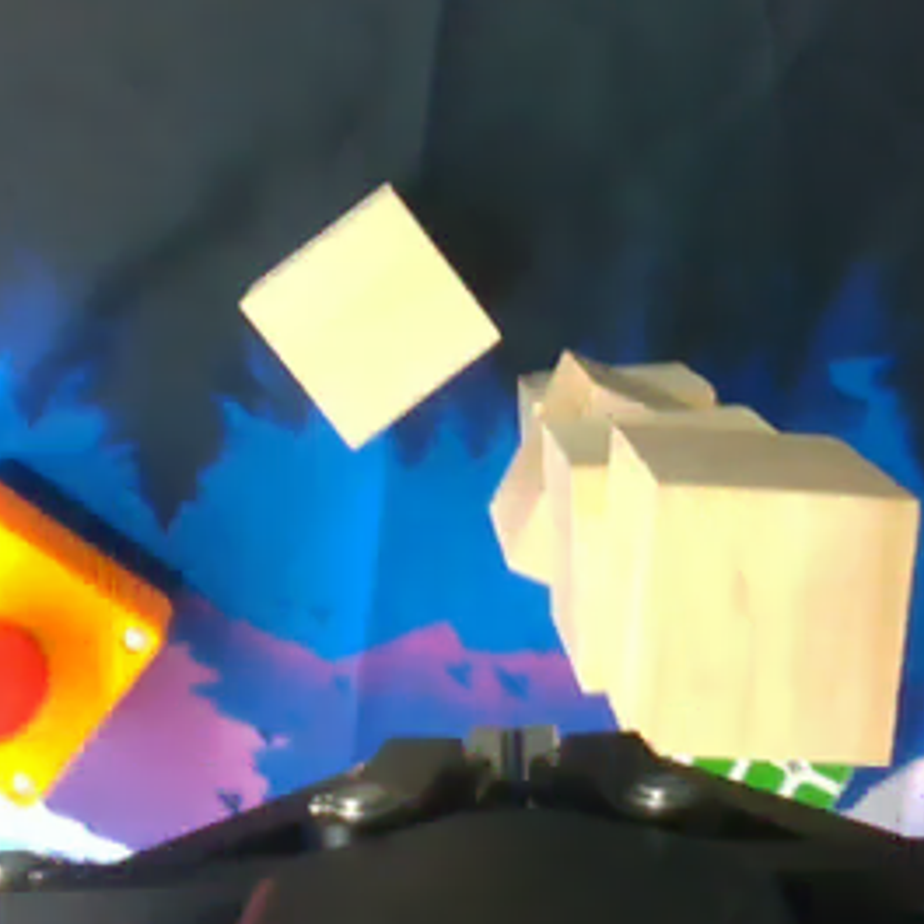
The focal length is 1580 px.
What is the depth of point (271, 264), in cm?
55.2
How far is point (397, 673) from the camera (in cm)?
57.6
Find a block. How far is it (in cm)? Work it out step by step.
Location: (365, 313)
Opposite edges: (312, 243), (425, 395)
Apparent span = sqrt((425 - 312)**2 + (395 - 243)**2) = 189 px
True span ~ 5.9 cm
Distance = focal length * true span / apparent span = 1580 * 5.9 / 189 = 49.3 cm
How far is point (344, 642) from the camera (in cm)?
57.2
